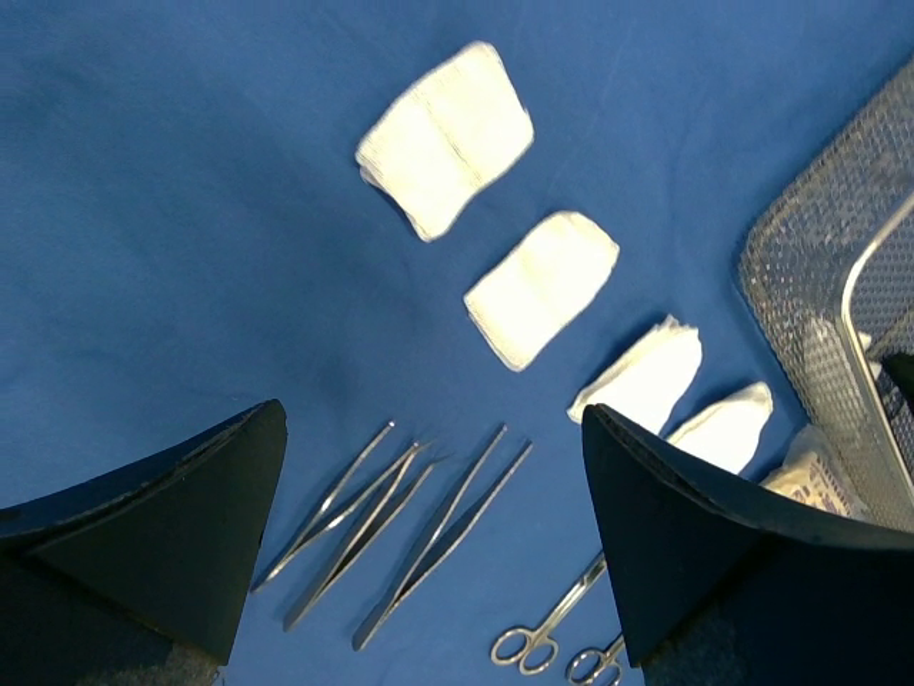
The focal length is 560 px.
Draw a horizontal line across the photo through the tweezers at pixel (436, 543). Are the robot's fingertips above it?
Yes.
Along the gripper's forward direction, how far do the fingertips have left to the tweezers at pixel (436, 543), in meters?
In the gripper's forward direction, the gap from the tips to the tweezers at pixel (436, 543) measures 0.023 m.
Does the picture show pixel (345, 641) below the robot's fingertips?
Yes.
